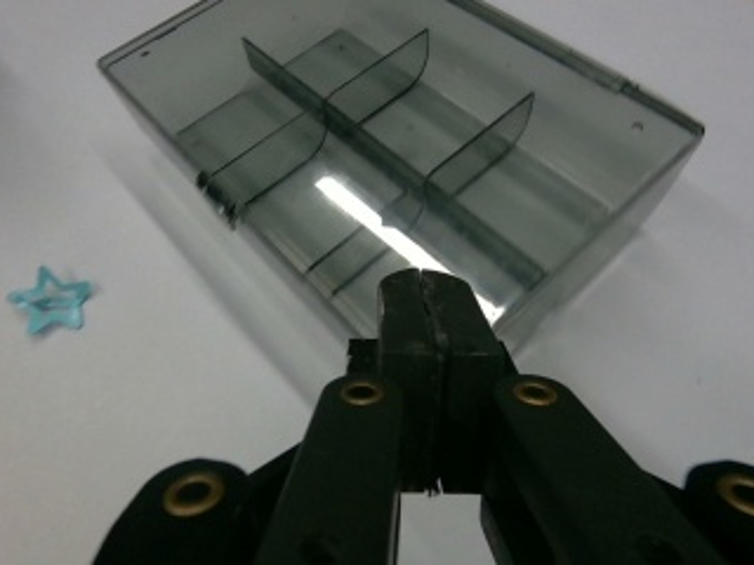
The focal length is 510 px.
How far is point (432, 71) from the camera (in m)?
0.249
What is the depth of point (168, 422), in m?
0.176
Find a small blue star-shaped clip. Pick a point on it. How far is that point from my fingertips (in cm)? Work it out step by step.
Where the fingertips would meet: at (416, 311), depth ≈ 11.2 cm
Small blue star-shaped clip: at (53, 300), depth ≈ 20.2 cm
Ahead = object depth − fingertip depth = 20.2 − 11.2 = 9.0 cm
Right of the fingertips ≈ -13.7 cm
Down from the fingertips ≈ 0.1 cm
Distance = √(ahead² + right² + down²) = √(9.0² + (-13.7)² + 0.1²) = 16.4 cm
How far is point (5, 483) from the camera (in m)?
0.170
